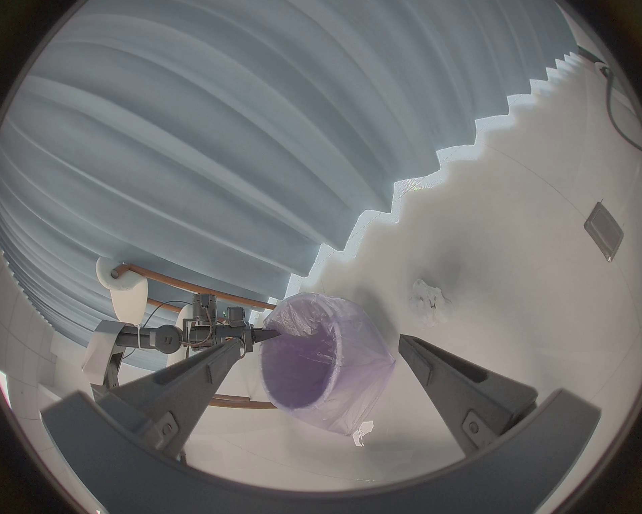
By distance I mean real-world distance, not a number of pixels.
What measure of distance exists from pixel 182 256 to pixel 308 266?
50.0 cm

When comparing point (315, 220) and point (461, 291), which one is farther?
point (315, 220)

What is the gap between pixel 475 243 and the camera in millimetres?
357

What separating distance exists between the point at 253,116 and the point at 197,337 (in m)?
0.527

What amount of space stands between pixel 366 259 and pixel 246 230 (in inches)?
16.80

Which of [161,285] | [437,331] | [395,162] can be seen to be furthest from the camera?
[161,285]

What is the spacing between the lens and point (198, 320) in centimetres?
30.7

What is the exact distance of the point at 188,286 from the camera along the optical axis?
556 millimetres

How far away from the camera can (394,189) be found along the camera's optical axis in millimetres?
597

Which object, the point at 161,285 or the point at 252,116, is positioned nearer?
the point at 252,116

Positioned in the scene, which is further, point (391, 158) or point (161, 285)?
point (161, 285)

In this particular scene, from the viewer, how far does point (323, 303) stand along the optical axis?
0.333 meters

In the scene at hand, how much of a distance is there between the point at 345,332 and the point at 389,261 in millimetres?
323

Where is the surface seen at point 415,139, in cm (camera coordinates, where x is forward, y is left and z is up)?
(39.7, -26.8, 33.1)

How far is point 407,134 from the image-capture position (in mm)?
390

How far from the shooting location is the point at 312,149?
0.411 m

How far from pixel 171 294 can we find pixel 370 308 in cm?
92.9

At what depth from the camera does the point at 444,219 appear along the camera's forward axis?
0.444 m

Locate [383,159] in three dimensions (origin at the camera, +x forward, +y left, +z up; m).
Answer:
(0.499, -0.202, 0.316)

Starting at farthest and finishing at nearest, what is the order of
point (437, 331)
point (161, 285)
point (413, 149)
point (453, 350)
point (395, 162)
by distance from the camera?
point (161, 285), point (395, 162), point (413, 149), point (437, 331), point (453, 350)

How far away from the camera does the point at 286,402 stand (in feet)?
0.936

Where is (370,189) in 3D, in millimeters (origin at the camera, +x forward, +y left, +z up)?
(485, -148, 200)

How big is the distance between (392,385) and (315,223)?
1.690 ft
